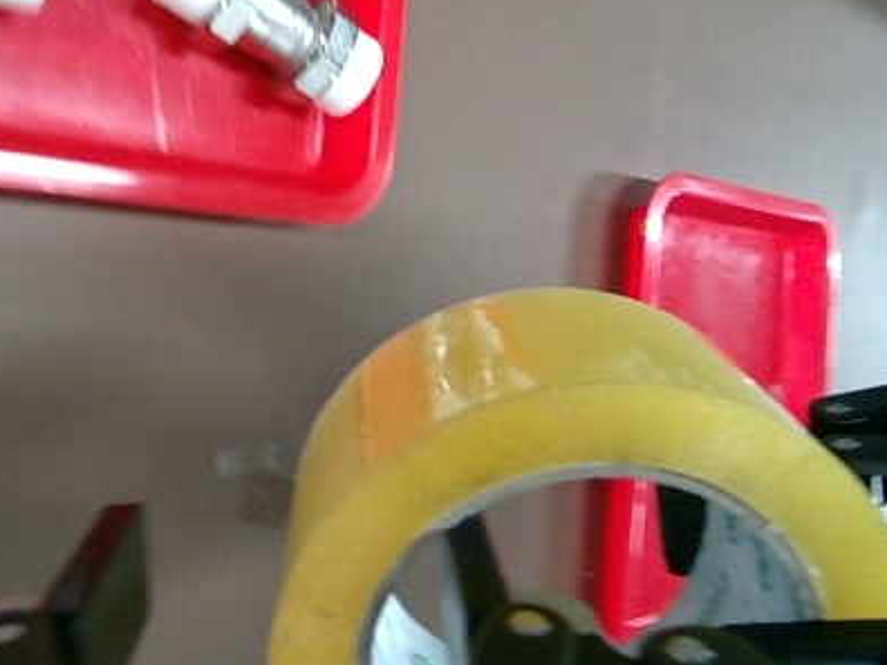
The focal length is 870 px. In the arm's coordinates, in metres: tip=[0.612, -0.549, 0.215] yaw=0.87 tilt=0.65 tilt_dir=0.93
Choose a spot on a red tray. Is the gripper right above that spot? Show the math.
Red tray: at (90, 99)
Spot straight below the gripper: (295, 543)
Gap right in the picture ≈ 0.047 m (measured parallel to the ground, though from here the point appears left of the landing spot)
Gap up in the picture ≈ 0.104 m
Picture right, in the arm's axes = (cos(yaw), sin(yaw)) = (cos(0.87), sin(0.87)) = (0.645, 0.764)
Picture up, in the arm's axes = (-sin(yaw), cos(yaw)) = (-0.764, 0.645)
Move = gap right · picture right + gap up · picture up = 0.047 · (0.645, 0.764) + 0.104 · (-0.764, 0.645) = (-0.049, 0.103) m
Goal = tip + move = (0.612, -0.549) + (-0.049, 0.103) = (0.563, -0.446) m
Length of the move = √((-0.049)² + 0.103²) = 0.114 m
Lined up (within 0.02 m)? 0.114 ≥ 0.02, so no
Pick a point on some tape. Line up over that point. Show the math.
Tape: at (538, 386)
Spot straight below the gripper: (295, 543)
Gap right in the picture ≈ 0.029 m
Gap up in the picture ≈ 0.032 m
Picture right, in the arm's axes = (cos(yaw), sin(yaw)) = (cos(0.87), sin(0.87)) = (0.645, 0.764)
Picture up, in the arm's axes = (-sin(yaw), cos(yaw)) = (-0.764, 0.645)
Move = gap right · picture right + gap up · picture up = 0.029 · (0.645, 0.764) + 0.032 · (-0.764, 0.645) = (-0.006, 0.043) m
Goal = tip + move = (0.612, -0.549) + (-0.006, 0.043) = (0.606, -0.506) m
Length of the move = √((-0.006)² + 0.043²) = 0.043 m
Already lined up (within 0.02 m)? 0.043 ≥ 0.02, so no
